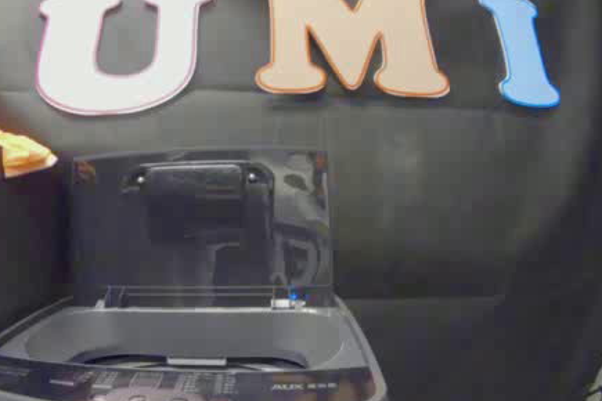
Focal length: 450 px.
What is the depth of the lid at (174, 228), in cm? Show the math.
Physical size ≈ 34.0 cm
Opposite edges: (71, 228), (330, 228)
Apparent size = 330 - 71 = 259 px
Distance from the camera = focal length × physical size / apparent size = 450 × 34.0 / 259 = 59.1 cm
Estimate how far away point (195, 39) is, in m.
0.605
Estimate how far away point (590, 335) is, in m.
0.733
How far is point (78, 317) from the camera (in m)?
0.505
